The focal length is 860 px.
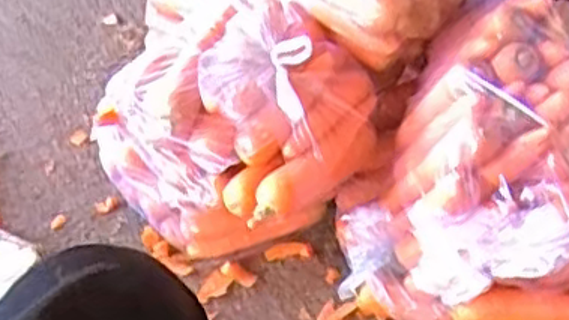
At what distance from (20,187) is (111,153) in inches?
6.36

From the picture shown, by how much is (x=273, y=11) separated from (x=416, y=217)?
30.9 cm

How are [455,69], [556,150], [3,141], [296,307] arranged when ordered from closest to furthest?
[556,150] → [455,69] → [296,307] → [3,141]

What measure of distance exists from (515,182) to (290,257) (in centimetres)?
34.5

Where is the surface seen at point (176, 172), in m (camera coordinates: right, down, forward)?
(-0.125, 0.014, 0.998)

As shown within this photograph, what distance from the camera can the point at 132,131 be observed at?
41.38 inches

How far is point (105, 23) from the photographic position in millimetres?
1645

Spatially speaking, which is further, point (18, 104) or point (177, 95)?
point (18, 104)

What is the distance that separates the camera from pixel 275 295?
1.062m

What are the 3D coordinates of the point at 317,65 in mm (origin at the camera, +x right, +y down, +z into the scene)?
(40, -114, 1035)

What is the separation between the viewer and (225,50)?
1014 mm

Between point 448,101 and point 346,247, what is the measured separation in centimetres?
24.2

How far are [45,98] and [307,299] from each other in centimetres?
64.4

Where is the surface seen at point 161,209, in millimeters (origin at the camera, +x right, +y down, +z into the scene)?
(-154, 62, 1076)

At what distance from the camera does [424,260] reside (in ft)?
3.218

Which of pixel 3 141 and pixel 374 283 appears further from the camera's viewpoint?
pixel 3 141

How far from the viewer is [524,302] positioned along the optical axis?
3.199 ft

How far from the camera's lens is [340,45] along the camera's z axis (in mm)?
1084

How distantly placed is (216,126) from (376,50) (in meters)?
0.231

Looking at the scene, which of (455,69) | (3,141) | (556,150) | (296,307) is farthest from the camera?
(3,141)

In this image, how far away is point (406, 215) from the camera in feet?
3.264

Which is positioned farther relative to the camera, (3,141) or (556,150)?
(3,141)

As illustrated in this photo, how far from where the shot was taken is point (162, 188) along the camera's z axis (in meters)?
1.054
